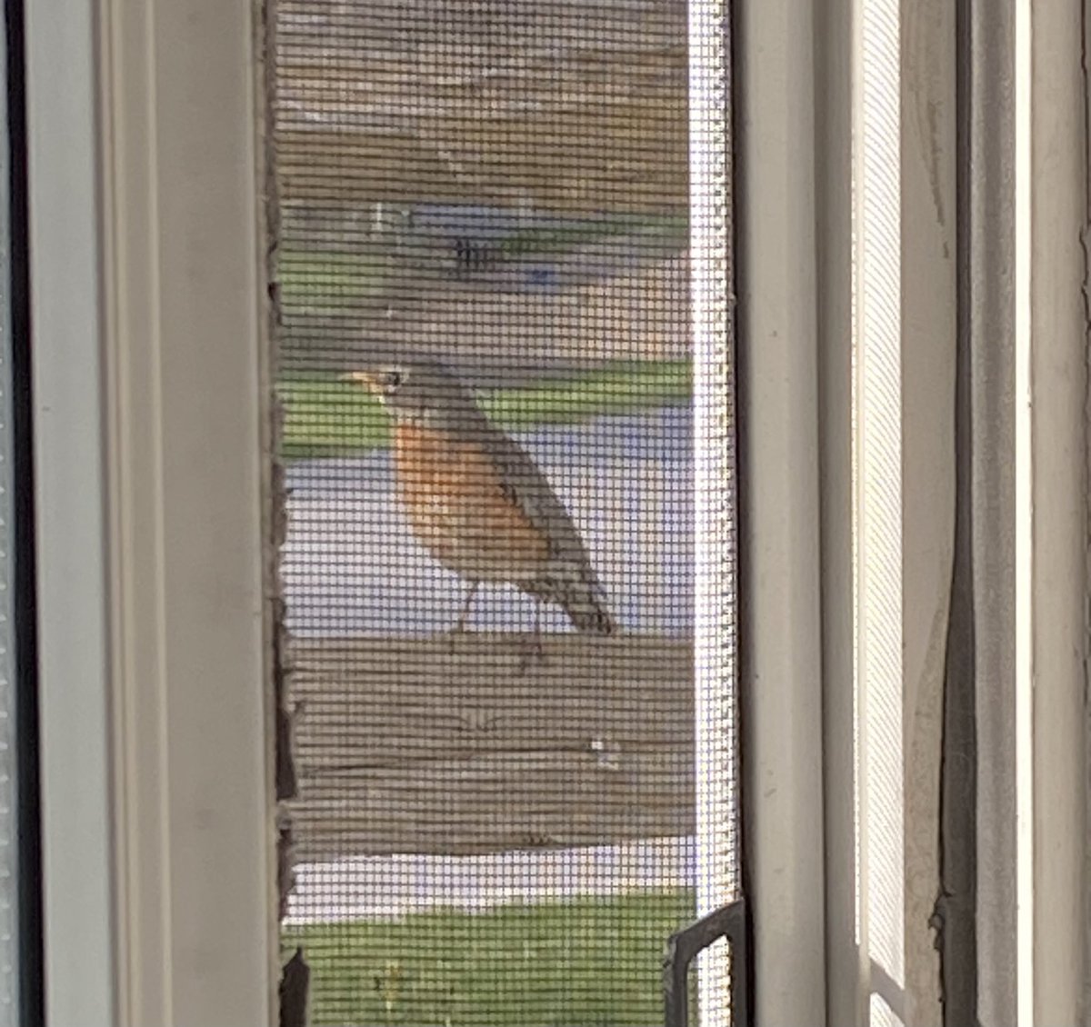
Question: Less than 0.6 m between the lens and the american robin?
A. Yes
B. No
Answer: B.

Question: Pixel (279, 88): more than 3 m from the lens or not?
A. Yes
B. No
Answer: B.

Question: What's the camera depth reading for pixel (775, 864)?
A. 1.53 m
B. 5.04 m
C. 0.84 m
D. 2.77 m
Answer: A.

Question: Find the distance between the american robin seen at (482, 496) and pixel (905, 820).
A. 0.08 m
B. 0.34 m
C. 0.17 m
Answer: B.

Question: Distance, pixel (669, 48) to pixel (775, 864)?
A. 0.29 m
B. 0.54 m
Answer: B.

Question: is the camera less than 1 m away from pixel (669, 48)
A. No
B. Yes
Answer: A.

